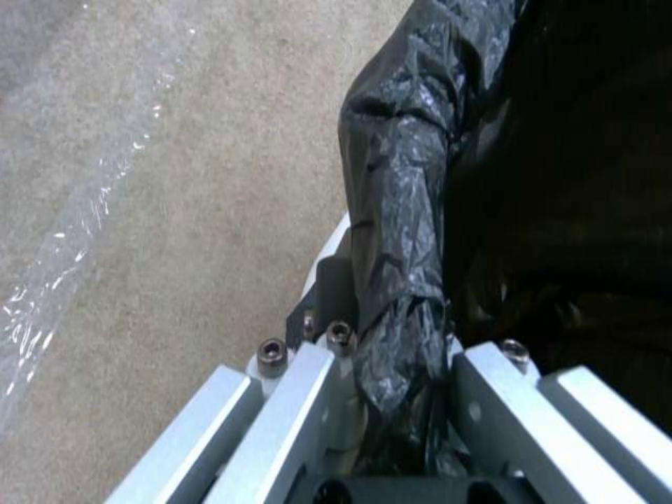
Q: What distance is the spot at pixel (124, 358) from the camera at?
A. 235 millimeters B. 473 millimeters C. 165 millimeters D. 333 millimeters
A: D
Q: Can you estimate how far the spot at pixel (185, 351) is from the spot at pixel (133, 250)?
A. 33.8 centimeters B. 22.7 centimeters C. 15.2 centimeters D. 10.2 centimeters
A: D
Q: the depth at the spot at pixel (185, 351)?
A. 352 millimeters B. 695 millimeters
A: A
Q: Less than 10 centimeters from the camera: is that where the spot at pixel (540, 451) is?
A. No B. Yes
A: B
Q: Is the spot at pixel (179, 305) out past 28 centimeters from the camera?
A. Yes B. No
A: A
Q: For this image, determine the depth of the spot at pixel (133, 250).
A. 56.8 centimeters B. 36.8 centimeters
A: B
